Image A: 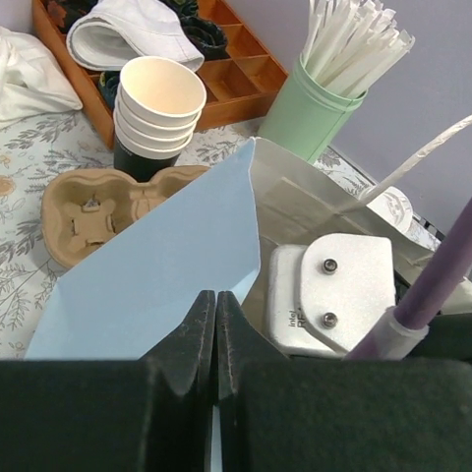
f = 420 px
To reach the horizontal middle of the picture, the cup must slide right.
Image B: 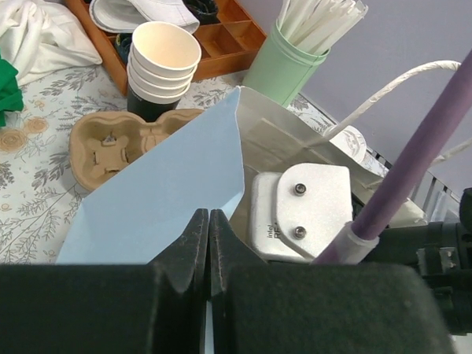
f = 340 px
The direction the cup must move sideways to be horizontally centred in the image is right.
